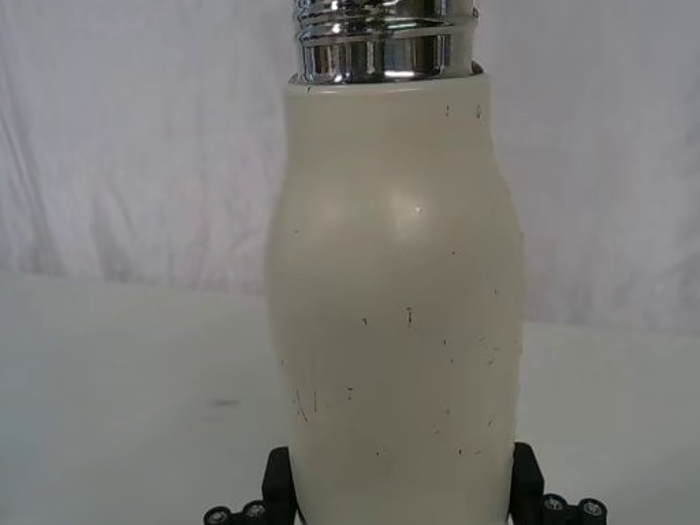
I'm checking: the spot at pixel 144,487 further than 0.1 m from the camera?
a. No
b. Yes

b

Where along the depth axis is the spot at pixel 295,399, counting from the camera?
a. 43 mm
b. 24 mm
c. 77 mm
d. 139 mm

d

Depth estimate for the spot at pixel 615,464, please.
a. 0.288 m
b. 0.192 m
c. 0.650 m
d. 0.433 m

a

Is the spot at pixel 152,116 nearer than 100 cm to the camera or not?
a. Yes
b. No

a

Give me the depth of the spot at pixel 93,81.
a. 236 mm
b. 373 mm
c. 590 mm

c

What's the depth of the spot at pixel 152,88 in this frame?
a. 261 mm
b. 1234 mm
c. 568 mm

c

